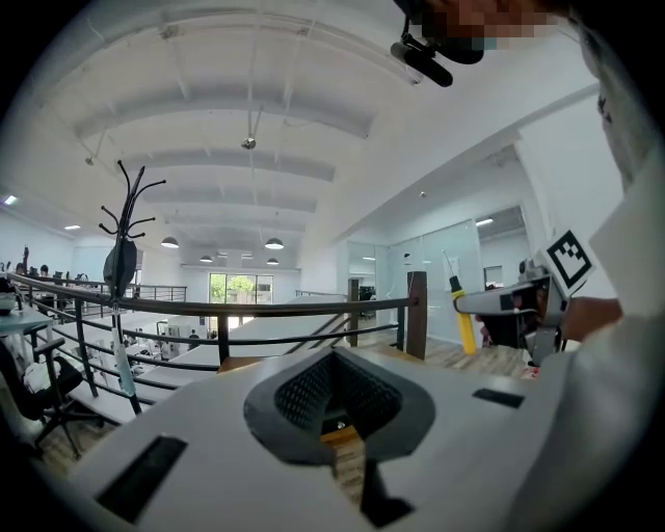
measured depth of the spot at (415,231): 140 in.
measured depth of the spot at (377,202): 81 in.
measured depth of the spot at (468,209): 93 in.
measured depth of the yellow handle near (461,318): 7 in.
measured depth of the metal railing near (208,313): 31 in.
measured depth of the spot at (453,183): 94 in.
